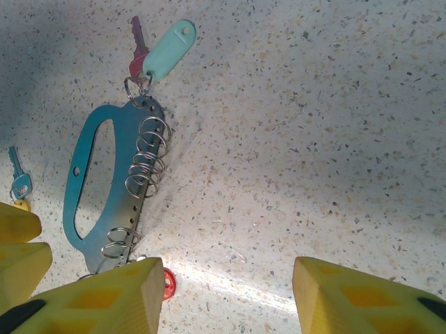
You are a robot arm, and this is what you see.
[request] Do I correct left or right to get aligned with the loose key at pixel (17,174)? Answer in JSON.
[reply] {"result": "left"}
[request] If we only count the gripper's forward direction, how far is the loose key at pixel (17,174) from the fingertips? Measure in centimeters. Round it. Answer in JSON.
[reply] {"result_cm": 16}
